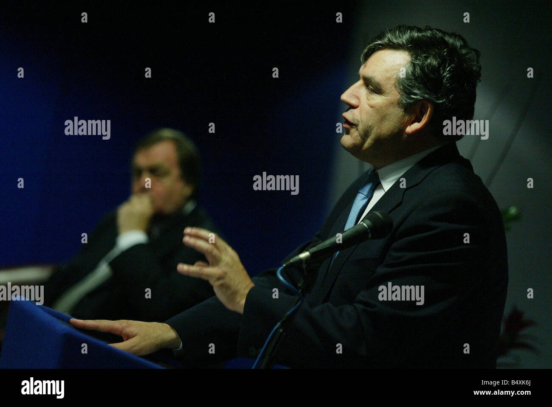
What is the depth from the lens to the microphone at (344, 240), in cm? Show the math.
Edge pixels: (289, 268), (384, 213)
Physical size across the view ≈ 16.3 cm
Size in pixels = √((384 - 289)² + (268 - 213)²) = 110 px
Focal length ≈ 1410 px
Distance from the camera = focal length · physical size / size in pixels = 1410 · 16.3 / 110 = 208.9 cm
